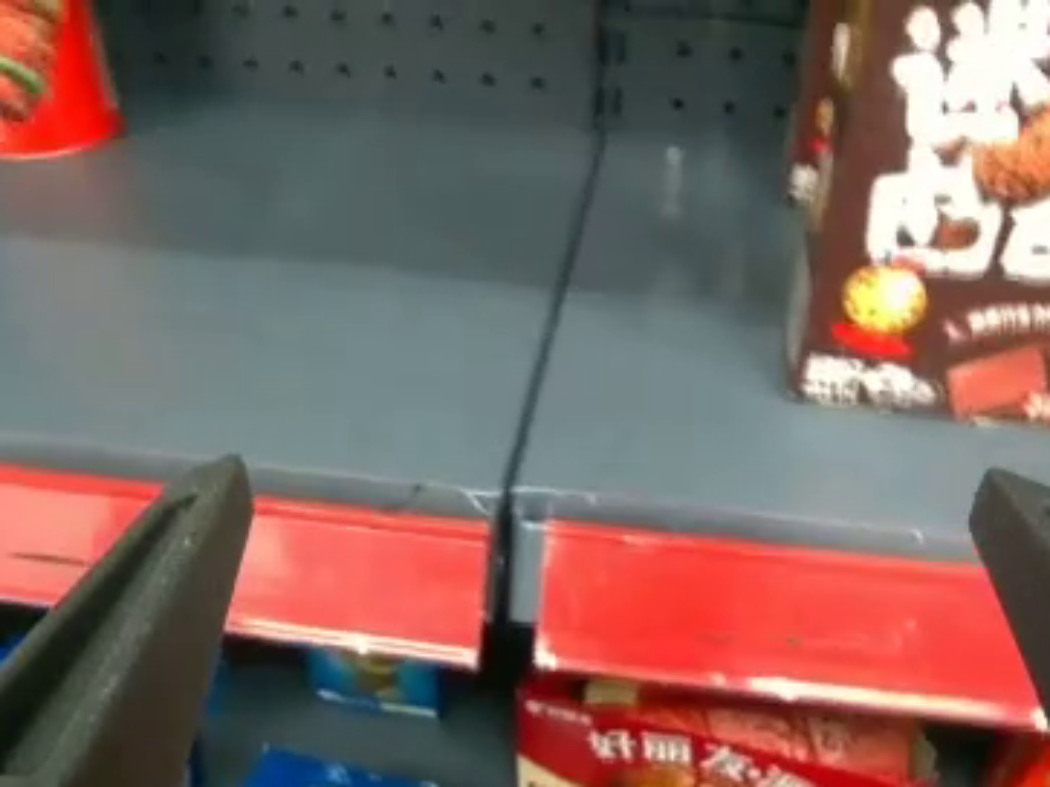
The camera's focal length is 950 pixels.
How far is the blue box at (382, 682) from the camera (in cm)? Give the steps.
Actual span ≈ 9.8 cm
Endpoints: (310, 672), (439, 691)
Apparent span = √((439 − 310)² + (691 − 672)²) = 130 px
Depth = focal length × actual span ÷ apparent span = 950 × 9.8 ÷ 130 = 71.6 cm
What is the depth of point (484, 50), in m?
0.468
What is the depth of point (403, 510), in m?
0.262
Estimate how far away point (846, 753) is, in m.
0.549
